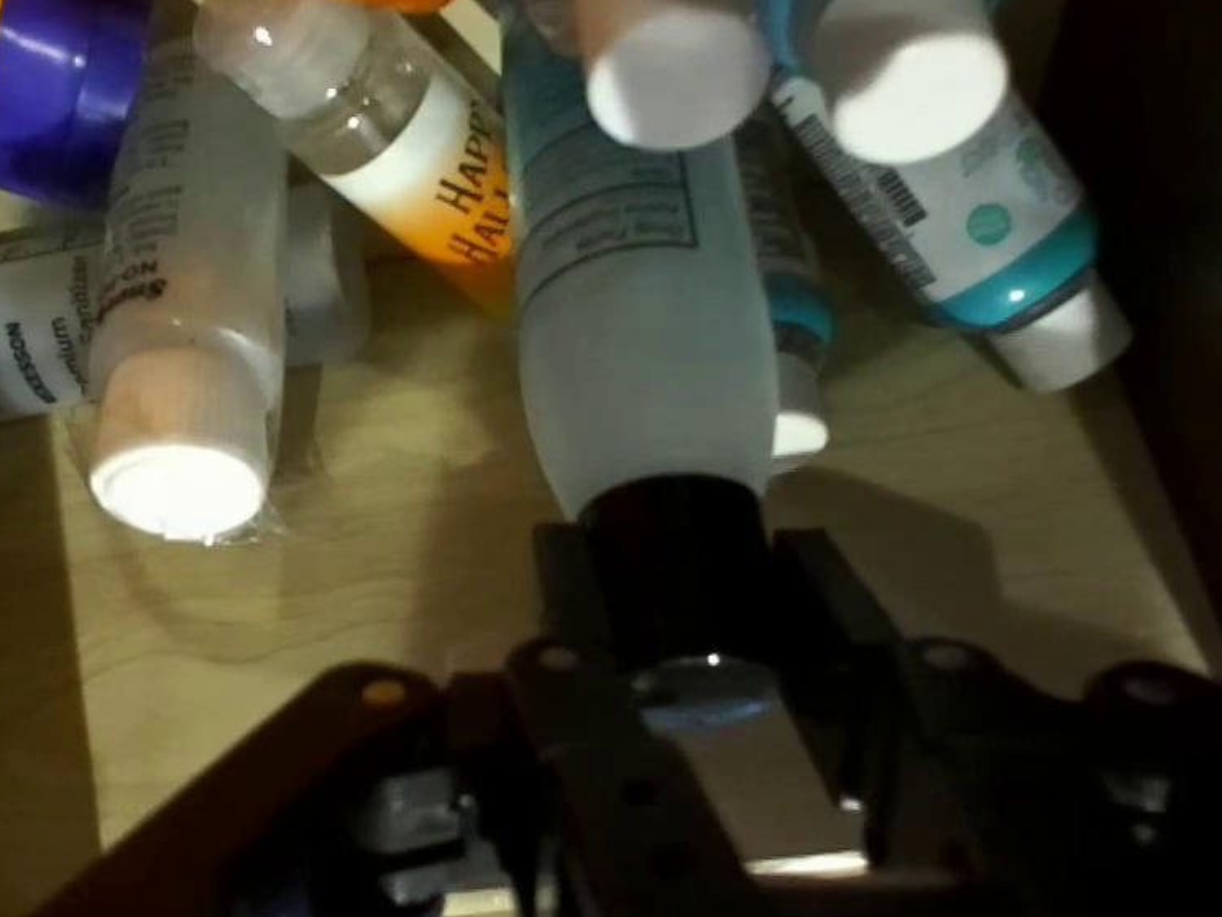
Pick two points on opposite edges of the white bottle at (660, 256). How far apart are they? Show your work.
Actual span ≈ 3.5 cm
Edges: (517, 265), (756, 251)
Apparent span = √((756 - 517)² + (265 - 251)²) = 239 px
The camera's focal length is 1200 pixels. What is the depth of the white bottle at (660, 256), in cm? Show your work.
Depth = focal length · actual span / apparent span = 1200 · 3.5 / 239 = 17.6 cm
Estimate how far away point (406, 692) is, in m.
0.117
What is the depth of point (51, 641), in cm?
26.1
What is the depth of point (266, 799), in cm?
10.1
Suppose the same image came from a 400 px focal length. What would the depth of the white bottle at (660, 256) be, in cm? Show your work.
Depth = focal length · actual span / apparent span = 400 · 3.5 / 239 = 5.9 cm
